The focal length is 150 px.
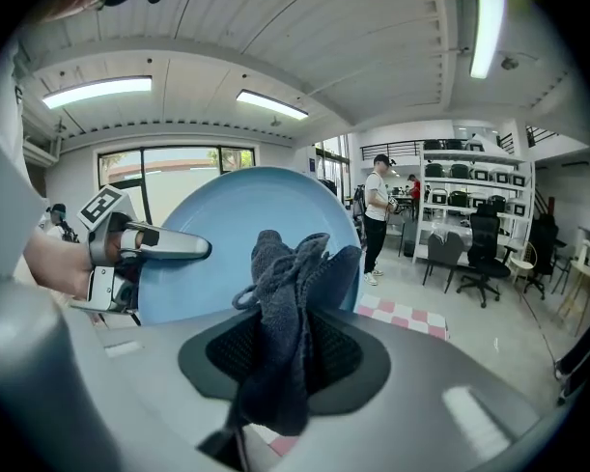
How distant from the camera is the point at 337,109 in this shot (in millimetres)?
2214

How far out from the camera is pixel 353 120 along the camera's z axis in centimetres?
263.5

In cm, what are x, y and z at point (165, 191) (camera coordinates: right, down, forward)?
(-260.2, -89.4, 226.1)

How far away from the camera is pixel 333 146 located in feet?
16.84

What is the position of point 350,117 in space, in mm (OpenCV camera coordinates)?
(1222, -2558, 2542)

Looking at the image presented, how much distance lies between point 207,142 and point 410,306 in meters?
4.46

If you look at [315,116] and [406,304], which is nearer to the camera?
[406,304]

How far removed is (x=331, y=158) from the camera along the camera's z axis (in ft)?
17.03

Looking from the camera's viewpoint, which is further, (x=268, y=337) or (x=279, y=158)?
(x=279, y=158)

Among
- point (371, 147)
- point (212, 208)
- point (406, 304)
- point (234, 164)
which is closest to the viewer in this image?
point (212, 208)

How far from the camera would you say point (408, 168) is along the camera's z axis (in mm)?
4120

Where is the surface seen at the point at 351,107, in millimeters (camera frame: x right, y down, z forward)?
(1120, -2480, 2192)

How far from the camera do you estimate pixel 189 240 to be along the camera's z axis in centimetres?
14.7

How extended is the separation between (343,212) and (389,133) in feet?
21.28

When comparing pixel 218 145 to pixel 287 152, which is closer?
pixel 218 145

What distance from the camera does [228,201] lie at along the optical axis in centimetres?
18.4

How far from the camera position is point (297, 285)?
92 mm

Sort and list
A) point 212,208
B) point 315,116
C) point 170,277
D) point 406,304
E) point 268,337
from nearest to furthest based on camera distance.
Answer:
point 268,337, point 170,277, point 212,208, point 406,304, point 315,116

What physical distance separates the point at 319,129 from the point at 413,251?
3.51 m

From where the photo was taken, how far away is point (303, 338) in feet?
0.27

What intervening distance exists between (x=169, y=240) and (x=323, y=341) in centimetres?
17.5

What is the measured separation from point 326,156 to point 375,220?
4.42 m
